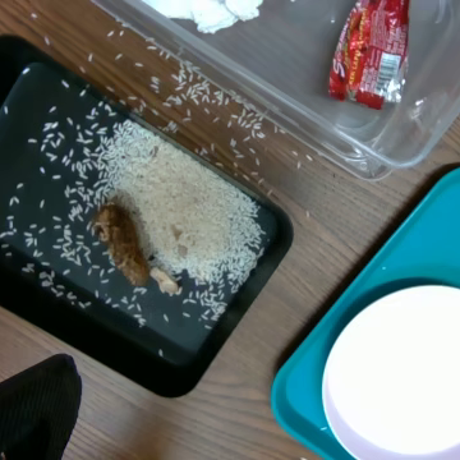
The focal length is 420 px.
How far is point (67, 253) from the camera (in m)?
0.355
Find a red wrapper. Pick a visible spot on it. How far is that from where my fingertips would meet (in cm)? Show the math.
Where the fingertips would meet: pixel (277, 378), depth ≈ 9.5 cm
Red wrapper: pixel (371, 51), depth ≈ 32.1 cm
Forward = object depth - fingertip depth = 32.1 - 9.5 = 22.6 cm
Right of the fingertips ≈ 7.1 cm
Down from the fingertips ≈ -17.3 cm
Distance = √(forward² + right² + down²) = √(22.6² + 7.1² + (-17.3)²) = 29.3 cm
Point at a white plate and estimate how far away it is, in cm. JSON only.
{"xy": [413, 349], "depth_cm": 38.7}
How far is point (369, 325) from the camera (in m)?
0.379
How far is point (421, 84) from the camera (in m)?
0.352
